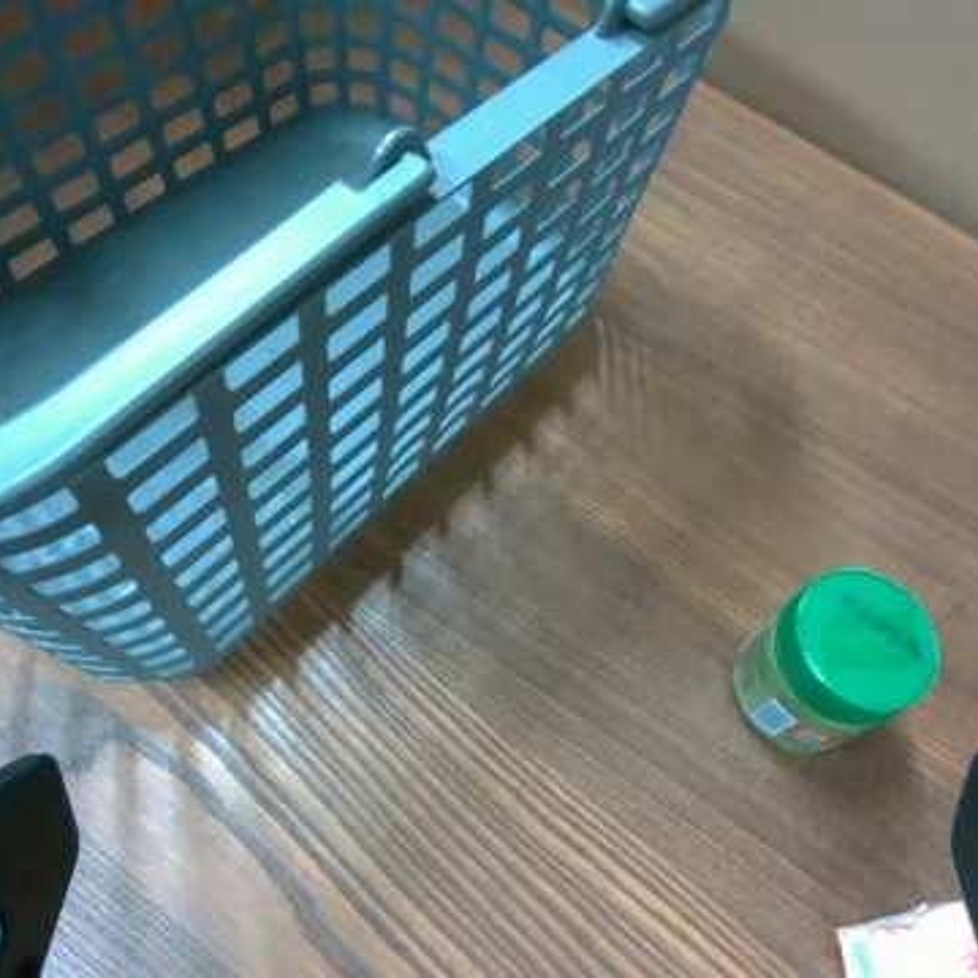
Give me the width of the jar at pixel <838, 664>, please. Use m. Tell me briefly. The jar at pixel <838, 664> has a width of 0.060 m.
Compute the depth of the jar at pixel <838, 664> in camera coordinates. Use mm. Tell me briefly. The depth of the jar at pixel <838, 664> is 374 mm.
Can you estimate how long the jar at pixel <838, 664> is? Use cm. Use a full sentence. The real-world length of the jar at pixel <838, 664> comes to approximately 9.5 cm.
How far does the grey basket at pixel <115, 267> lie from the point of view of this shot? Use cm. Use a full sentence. The z-distance from the camera to the grey basket at pixel <115, 267> is 50.6 cm.
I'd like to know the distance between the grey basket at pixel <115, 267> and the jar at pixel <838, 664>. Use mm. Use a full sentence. The grey basket at pixel <115, 267> and the jar at pixel <838, 664> sit about 441 mm from each other.
